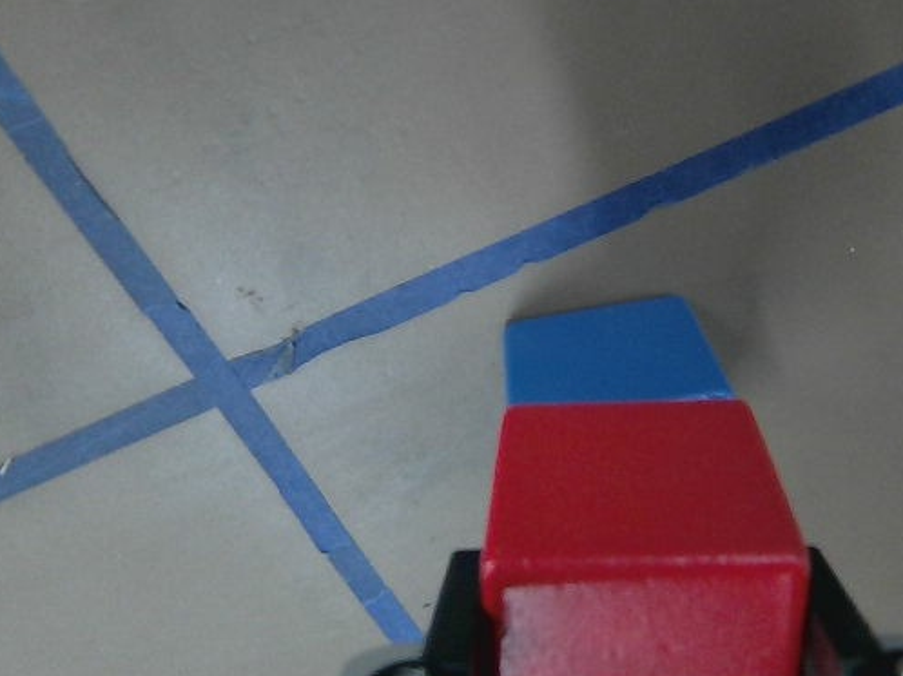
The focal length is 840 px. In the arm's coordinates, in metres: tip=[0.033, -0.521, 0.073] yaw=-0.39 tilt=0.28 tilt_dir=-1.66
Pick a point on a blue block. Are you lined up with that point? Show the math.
Blue block: at (633, 352)
Going straight down, the gripper lands at: (633, 593)
Gap right in the image ≈ 0.008 m
Gap up in the image ≈ 0.025 m
Image right, in the arm's axes = (cos(yaw), sin(yaw)) = (cos(-0.39), sin(-0.39)) = (0.925, -0.380)
Image up, in the arm's axes = (-sin(yaw), cos(yaw)) = (0.380, 0.925)
Move = gap right × image right + gap up × image up = 0.008 × (0.925, -0.380) + 0.025 × (0.380, 0.925) = (0.017, 0.020) m
Target = tip + move = (0.033, -0.521) + (0.017, 0.020) = (0.050, -0.501) m
Length of the move = √(0.017² + 0.020²) = 0.026 m
Lined up (within 0.02 m)? 0.026 ≥ 0.02, so no
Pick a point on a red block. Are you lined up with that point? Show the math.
Red block: at (646, 569)
Going straight down, the gripper lands at: (633, 593)
Gap right in the image ≈ -0.002 m
Gap up in the image ≈ 0.024 m
Image right, in the arm's axes = (cos(yaw), sin(yaw)) = (cos(-0.39), sin(-0.39)) = (0.925, -0.380)
Image up, in the arm's axes = (-sin(yaw), cos(yaw)) = (0.380, 0.925)
Move = gap right × image right + gap up × image up = -0.002 × (0.925, -0.380) + 0.024 × (0.380, 0.925) = (0.007, 0.023) m
Target = tip + move = (0.033, -0.521) + (0.007, 0.023) = (0.040, -0.498) m
Length of the move = √(0.007² + 0.023²) = 0.024 m
Lined up (within 0.02 m)? 0.024 ≥ 0.02, so no
